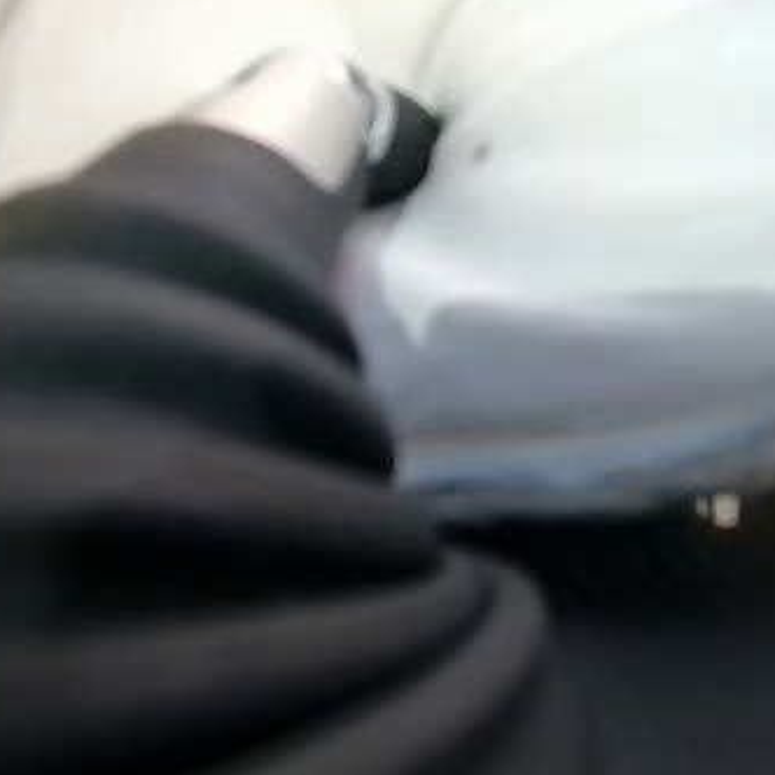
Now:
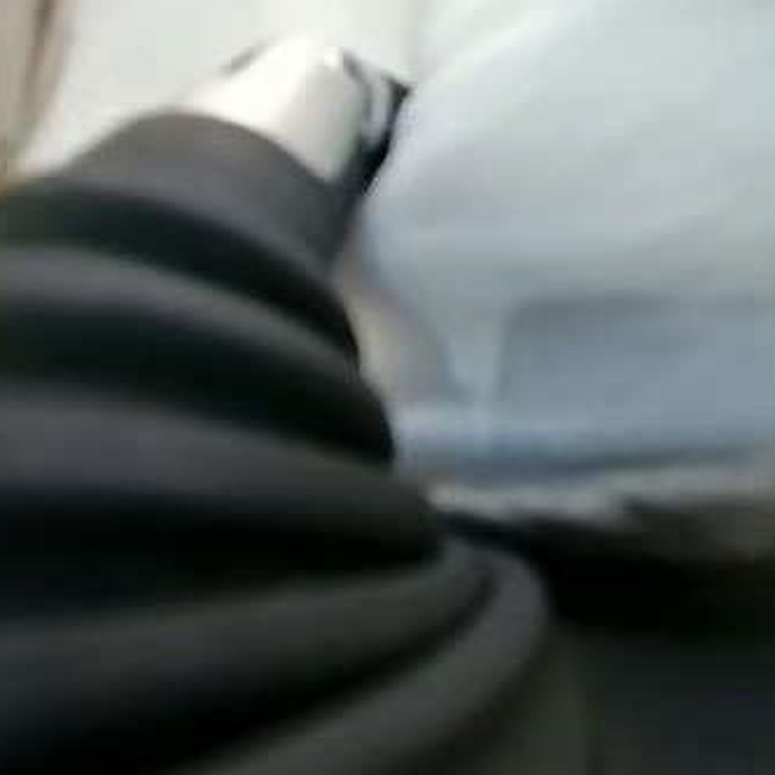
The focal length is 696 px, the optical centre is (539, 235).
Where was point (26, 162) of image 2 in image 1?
out of view
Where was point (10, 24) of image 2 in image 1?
out of view
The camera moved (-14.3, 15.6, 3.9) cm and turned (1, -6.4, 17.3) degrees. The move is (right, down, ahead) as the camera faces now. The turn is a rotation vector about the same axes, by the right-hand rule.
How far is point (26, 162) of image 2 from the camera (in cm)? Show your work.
In image 1: out of view, so can't triangulate
Estimated depth ~ 56.3 cm
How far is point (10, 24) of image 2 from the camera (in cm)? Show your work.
In image 1: out of view, so can't triangulate
Estimated depth ~ 59.2 cm
